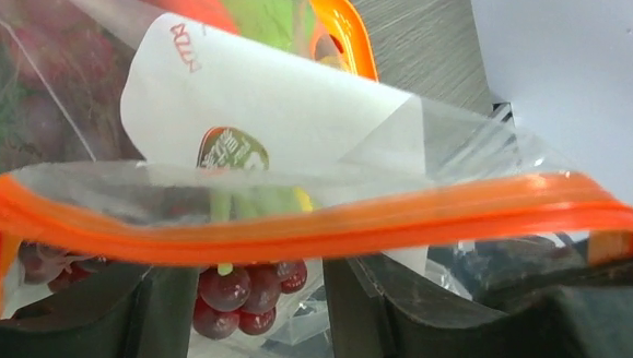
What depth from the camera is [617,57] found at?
1.714ft

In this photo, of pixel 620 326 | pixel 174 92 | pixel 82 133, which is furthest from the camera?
pixel 82 133

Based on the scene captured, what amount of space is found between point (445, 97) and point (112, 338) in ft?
1.598

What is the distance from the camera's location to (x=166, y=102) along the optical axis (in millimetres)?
141

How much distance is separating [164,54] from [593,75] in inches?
21.27

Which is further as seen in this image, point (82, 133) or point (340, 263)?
point (82, 133)

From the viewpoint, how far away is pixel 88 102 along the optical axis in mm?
163

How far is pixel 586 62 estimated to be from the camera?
543 mm

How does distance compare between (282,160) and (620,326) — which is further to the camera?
(282,160)

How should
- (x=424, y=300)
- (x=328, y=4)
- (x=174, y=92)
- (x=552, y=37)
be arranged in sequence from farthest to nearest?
(x=552, y=37) > (x=328, y=4) > (x=174, y=92) > (x=424, y=300)

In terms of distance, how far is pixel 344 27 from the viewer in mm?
345

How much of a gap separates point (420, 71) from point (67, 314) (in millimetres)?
445

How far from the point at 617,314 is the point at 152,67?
0.135 meters

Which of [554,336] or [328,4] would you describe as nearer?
[554,336]

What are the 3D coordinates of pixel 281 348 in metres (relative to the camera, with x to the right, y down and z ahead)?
(-0.025, 0.119, 0.333)

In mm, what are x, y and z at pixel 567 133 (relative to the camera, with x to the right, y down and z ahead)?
(301, -55, 600)

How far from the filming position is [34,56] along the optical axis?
16.6cm

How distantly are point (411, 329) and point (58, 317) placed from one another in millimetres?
51

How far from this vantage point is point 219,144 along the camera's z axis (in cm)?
14.0

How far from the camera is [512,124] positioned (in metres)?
0.632

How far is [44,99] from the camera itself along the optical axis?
0.165 m

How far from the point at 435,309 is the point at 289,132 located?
0.078 m

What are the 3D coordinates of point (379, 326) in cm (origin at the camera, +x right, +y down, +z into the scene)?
(1.0, 2.4, 7.8)
